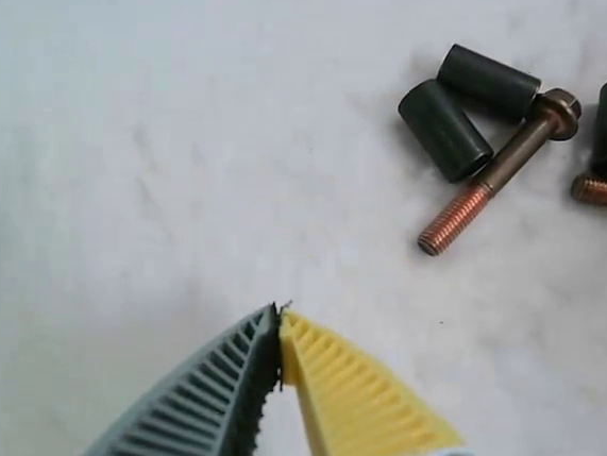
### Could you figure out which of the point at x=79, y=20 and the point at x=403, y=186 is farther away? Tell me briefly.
Farther: the point at x=79, y=20

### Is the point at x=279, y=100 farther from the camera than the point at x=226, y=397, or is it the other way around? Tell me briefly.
The point at x=279, y=100 sits farther back.

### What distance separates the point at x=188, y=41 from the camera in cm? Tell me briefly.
Maybe 20.1 centimeters.

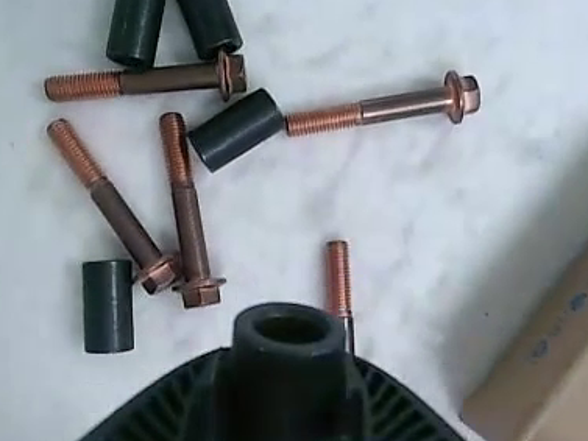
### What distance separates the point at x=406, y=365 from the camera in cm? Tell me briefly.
Maybe 27.6 centimeters.

